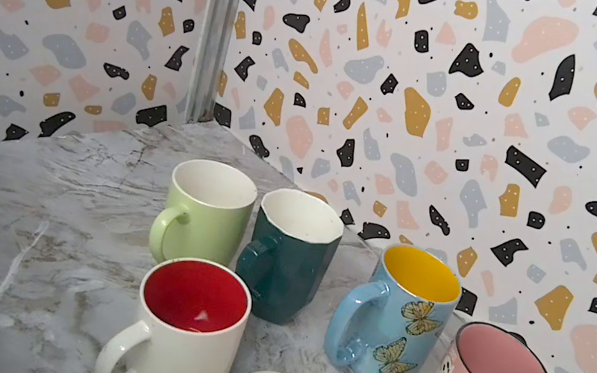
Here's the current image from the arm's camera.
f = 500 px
At what distance from the camera does the surface at (375, 160) appear in mm?

721

The surface at (435, 45) or the surface at (31, 115), which one's closer?

surface at (435, 45)

How long would a straight line from the surface at (435, 45) to the surface at (197, 156) be in mm?

370

Can you tell me which is farther away, the surface at (197, 156) or the surface at (295, 315)?

surface at (197, 156)

Is the surface at (260, 230) more than 620 millimeters from where the picture was taken? Write 1 for yes and 0 for no.

0

I'd like the distance from the camera to the surface at (366, 113). (in mm)

718

